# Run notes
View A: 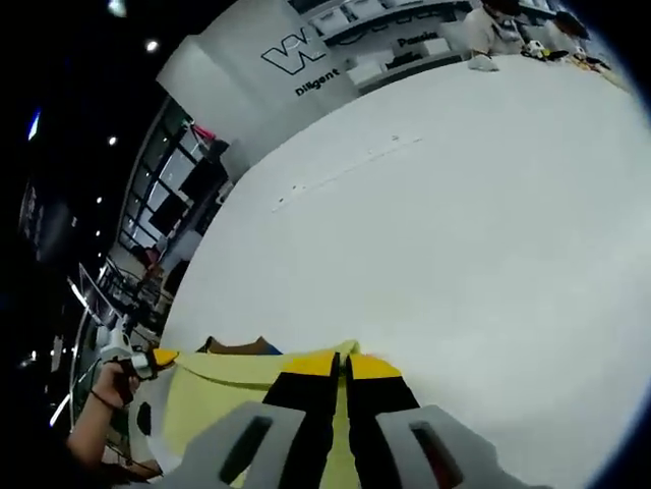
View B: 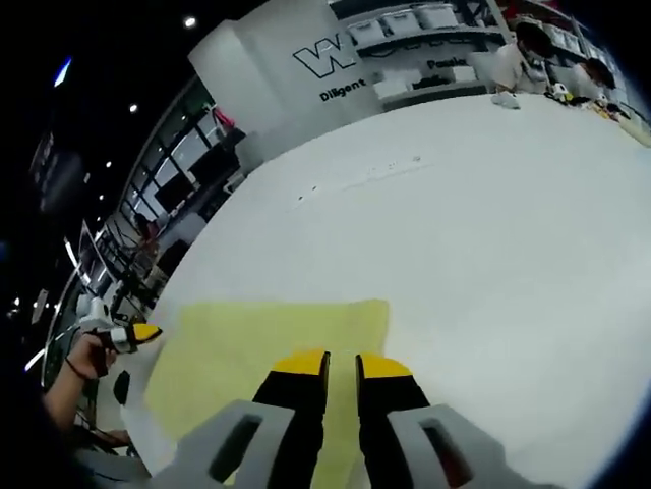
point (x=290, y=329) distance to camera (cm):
19.8
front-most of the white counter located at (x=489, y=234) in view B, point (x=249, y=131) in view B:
white counter located at (x=489, y=234) in view B
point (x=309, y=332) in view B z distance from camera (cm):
18.7
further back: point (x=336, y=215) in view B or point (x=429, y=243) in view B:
point (x=336, y=215) in view B
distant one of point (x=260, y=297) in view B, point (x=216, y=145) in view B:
point (x=216, y=145) in view B
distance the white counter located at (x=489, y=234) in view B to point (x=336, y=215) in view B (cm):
20.4
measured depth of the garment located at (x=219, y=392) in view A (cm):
17.1
